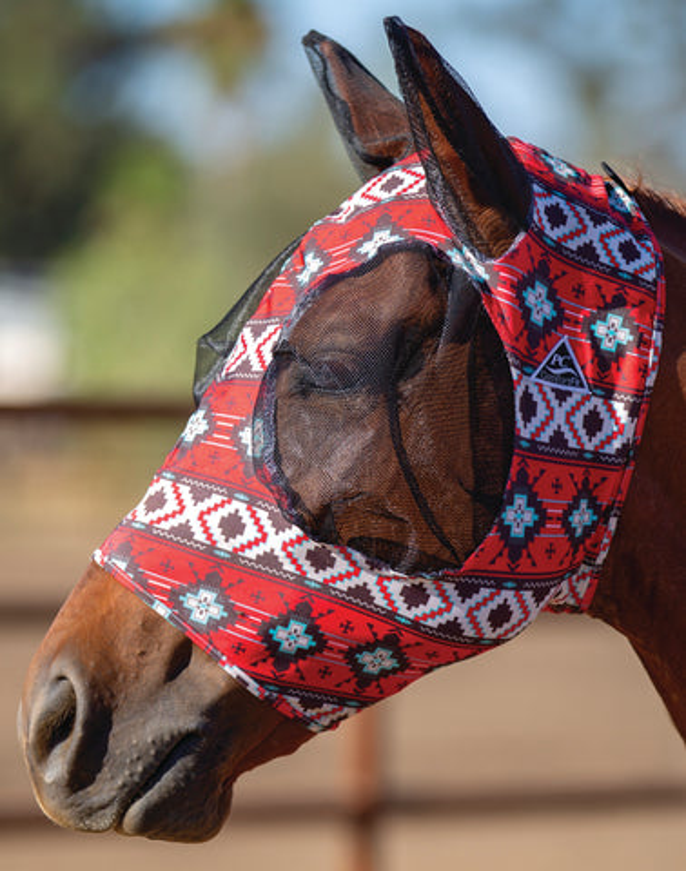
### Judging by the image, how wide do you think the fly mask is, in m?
0.32

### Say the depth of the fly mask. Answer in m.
1.20

